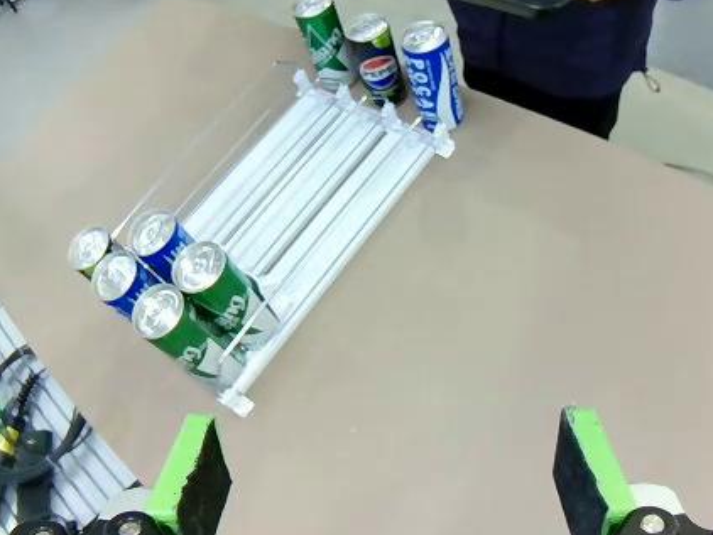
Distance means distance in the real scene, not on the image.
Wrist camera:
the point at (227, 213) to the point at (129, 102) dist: 34 cm
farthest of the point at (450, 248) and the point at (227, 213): the point at (227, 213)
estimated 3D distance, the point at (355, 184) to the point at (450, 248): 14 cm
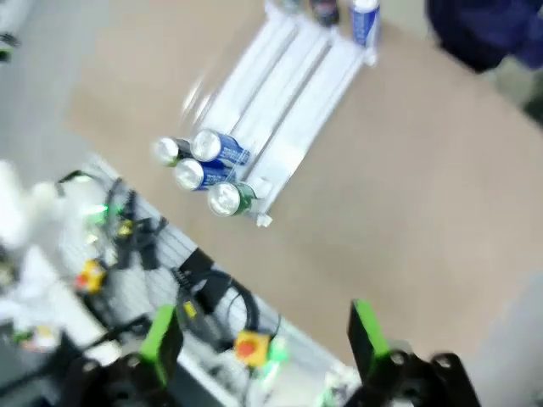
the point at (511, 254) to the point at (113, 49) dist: 105 cm
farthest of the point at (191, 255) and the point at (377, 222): the point at (191, 255)
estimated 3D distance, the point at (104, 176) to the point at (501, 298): 109 cm
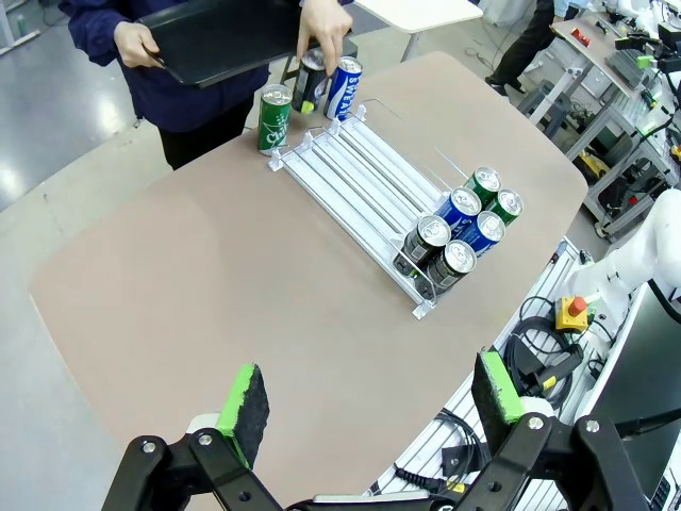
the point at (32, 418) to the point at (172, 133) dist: 122 cm
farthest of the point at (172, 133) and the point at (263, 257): the point at (172, 133)
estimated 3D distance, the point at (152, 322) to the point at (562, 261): 100 cm
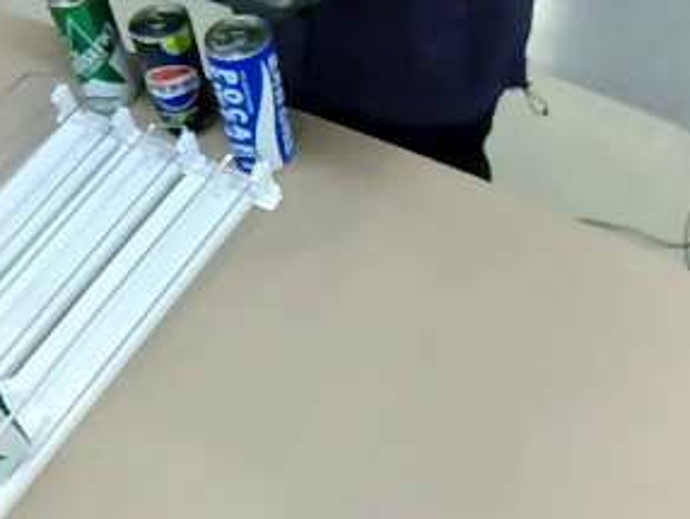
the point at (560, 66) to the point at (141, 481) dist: 173 cm
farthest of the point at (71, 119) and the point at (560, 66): the point at (560, 66)
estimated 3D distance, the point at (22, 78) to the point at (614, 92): 152 cm
